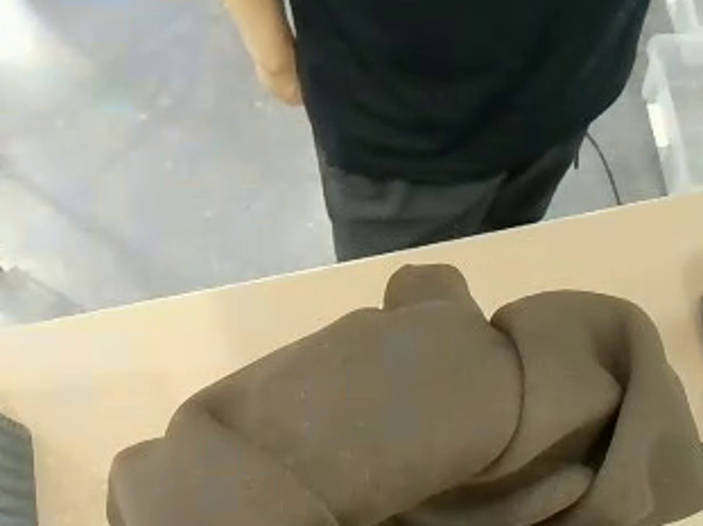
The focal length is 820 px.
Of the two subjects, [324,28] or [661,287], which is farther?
[661,287]

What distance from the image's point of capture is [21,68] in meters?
1.893

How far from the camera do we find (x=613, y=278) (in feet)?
2.327

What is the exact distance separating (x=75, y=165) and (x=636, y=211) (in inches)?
54.93

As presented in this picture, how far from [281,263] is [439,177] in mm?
874

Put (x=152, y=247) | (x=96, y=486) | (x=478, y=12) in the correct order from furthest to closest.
(x=152, y=247), (x=96, y=486), (x=478, y=12)

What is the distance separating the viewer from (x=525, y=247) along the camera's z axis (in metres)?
0.723

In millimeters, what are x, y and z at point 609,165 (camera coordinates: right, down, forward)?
(556, -207, 1695)

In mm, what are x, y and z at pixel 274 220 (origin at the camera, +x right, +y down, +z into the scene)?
(-160, -90, 1707)

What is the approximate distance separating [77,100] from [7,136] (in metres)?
0.195

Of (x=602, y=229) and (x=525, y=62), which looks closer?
(x=525, y=62)

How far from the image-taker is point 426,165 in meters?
0.816

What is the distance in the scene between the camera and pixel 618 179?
1.684 metres

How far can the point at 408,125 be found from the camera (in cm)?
73.4

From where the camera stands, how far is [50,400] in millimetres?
710

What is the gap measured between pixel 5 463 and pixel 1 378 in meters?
0.120

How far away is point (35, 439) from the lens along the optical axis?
700mm

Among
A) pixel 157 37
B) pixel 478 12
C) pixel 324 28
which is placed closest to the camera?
pixel 478 12

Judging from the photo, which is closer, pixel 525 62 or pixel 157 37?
pixel 525 62

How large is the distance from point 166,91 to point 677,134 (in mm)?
1129

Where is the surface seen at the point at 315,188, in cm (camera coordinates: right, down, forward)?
(-7.6, -15.8, 172.4)

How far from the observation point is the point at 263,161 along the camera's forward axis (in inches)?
69.03

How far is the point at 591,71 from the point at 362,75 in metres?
0.212
